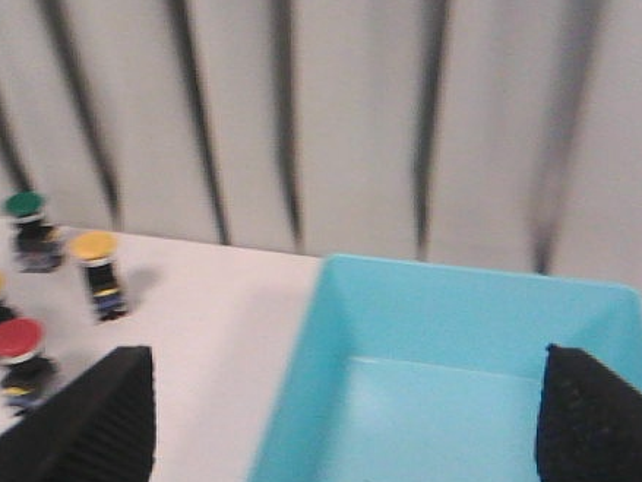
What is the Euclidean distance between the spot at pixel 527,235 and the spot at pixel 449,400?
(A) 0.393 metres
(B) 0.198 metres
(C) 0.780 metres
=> (B)
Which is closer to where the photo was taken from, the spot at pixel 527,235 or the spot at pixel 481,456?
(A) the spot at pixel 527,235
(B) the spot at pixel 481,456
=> (B)
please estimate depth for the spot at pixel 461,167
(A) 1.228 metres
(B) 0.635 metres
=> (B)
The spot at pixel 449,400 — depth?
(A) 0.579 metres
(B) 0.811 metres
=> (A)
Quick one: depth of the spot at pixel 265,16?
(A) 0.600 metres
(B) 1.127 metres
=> (A)
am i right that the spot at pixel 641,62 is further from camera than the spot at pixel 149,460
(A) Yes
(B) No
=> (A)
